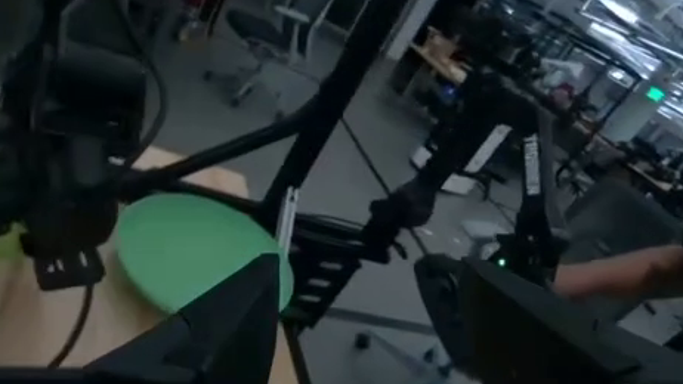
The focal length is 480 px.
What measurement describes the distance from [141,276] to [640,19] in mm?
6198

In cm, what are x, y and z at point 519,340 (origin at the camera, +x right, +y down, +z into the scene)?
(3.0, 2.5, 8.0)

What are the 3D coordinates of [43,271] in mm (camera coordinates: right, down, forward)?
(-255, 68, 401)

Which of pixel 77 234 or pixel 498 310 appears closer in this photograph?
pixel 498 310

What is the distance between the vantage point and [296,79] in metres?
4.835

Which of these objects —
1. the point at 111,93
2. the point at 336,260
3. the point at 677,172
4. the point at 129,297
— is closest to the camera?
the point at 111,93

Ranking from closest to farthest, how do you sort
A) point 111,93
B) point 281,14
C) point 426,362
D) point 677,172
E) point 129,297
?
point 111,93
point 129,297
point 426,362
point 281,14
point 677,172

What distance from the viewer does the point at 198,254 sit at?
693 millimetres

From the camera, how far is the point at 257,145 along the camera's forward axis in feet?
2.436

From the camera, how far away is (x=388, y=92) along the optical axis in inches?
236.46

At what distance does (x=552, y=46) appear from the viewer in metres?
5.323

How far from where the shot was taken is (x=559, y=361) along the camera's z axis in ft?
0.227

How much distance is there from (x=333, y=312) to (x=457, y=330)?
0.808m

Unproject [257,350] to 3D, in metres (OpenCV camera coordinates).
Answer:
(-0.015, 0.028, 0.084)

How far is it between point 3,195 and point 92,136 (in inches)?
4.07

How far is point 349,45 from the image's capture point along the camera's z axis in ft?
2.265

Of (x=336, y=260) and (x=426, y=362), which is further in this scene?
(x=426, y=362)

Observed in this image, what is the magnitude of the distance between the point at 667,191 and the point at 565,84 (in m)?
1.502

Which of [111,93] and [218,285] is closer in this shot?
[218,285]

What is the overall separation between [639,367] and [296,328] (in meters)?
0.660

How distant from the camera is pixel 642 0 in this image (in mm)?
5244

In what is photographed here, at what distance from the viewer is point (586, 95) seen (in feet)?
16.999
